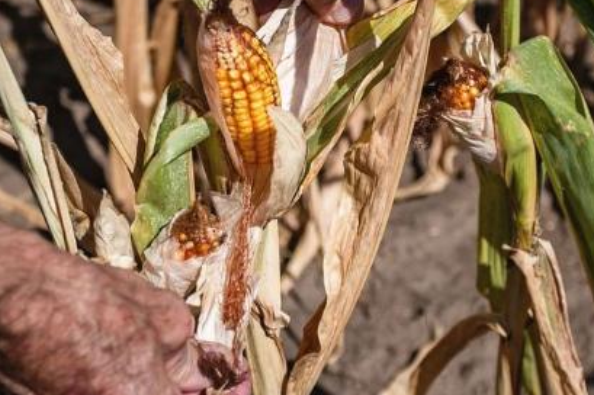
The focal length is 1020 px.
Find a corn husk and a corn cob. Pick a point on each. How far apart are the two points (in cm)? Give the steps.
Corn husk: at (225, 276), depth ≈ 56.0 cm
Corn cob: at (244, 93), depth ≈ 54.3 cm
Gap in the image plane ≈ 10.0 cm
Depth gap = 56.0 − 54.3 = 1.7 cm
Distance = √(gap in the image plane² + depth gap²) = √(10.0² + 1.7²) = 10.1 cm
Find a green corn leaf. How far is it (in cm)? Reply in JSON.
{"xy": [583, 196], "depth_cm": 56.1}
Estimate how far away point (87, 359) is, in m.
0.465
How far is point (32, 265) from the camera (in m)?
0.451
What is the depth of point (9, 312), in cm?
44.4
